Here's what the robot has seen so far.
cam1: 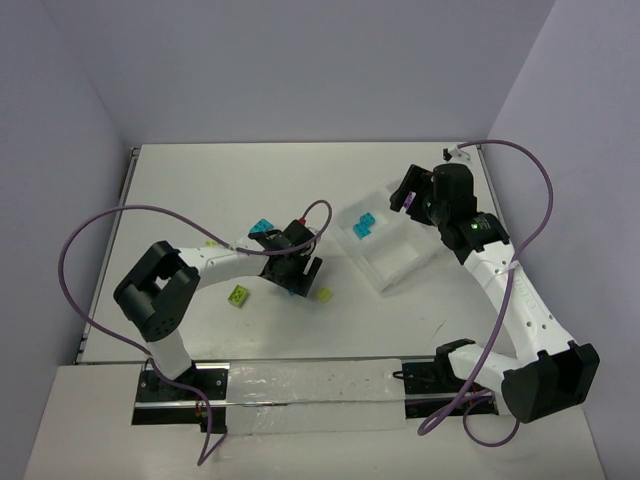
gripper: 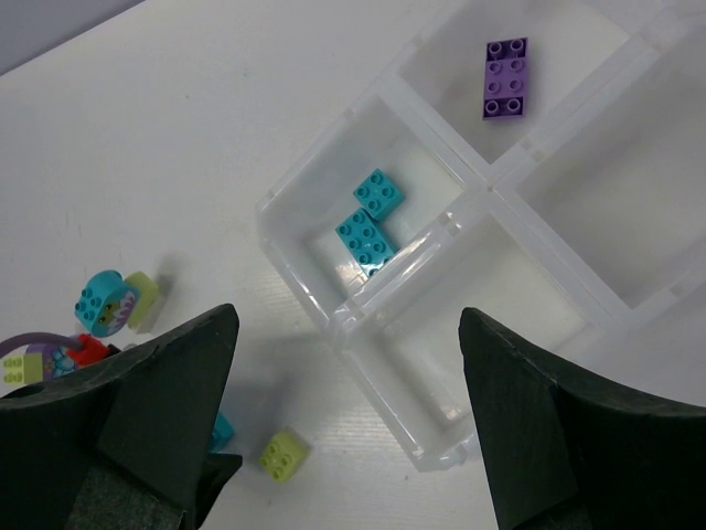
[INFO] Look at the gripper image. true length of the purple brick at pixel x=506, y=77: 63 millimetres
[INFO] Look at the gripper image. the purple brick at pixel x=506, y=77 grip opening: 31 millimetres
